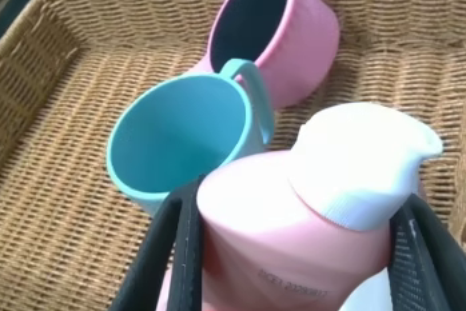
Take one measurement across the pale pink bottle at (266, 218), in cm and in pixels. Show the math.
Real size ≈ 4.3 cm
Opposite edges: (213, 172), (350, 291)
Size in the image = √((350 - 213)² + (291 - 172)²) = 181 px
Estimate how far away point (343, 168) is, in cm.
8.5
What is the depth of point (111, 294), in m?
0.297
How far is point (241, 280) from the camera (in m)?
0.102
